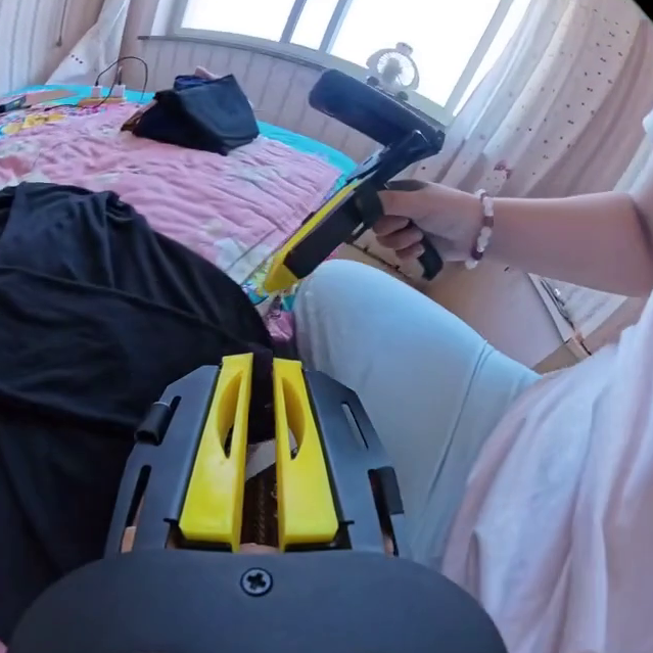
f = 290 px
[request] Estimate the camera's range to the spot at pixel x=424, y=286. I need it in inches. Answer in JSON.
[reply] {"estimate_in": 68.3}
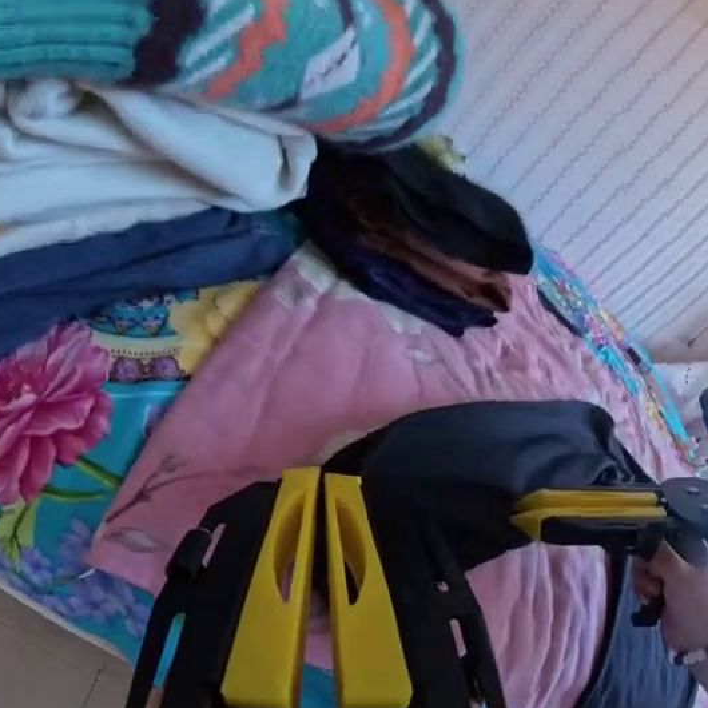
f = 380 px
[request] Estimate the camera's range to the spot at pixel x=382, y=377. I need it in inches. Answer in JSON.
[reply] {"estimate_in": 10.3}
